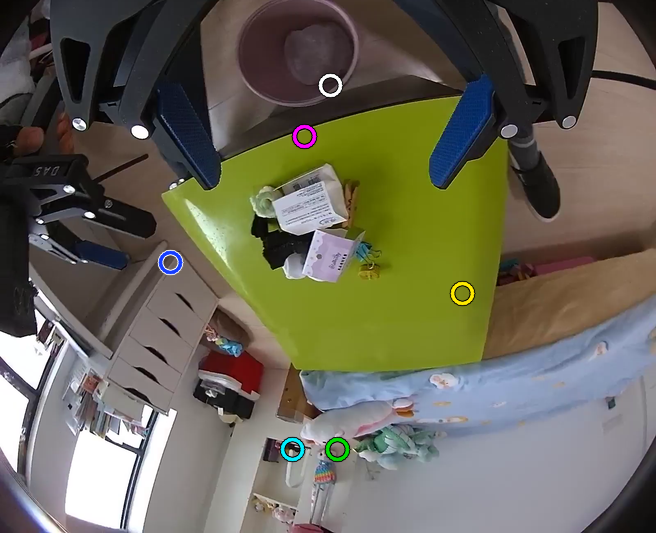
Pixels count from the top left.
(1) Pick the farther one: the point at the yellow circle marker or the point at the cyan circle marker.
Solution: The point at the cyan circle marker lies farther out.
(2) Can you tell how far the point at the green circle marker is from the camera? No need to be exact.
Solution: 1230 mm.
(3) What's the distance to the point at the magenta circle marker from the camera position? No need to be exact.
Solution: About 242 mm from the camera.
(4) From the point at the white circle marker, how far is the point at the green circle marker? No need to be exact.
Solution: I get 1753 mm.
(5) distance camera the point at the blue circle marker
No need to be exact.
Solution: Roughly 1007 mm.
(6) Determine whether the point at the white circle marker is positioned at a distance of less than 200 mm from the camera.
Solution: no
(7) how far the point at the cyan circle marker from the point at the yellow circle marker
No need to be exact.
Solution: Somewhere around 1696 mm.
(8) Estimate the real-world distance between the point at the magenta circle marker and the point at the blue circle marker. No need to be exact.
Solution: It's about 1041 mm.
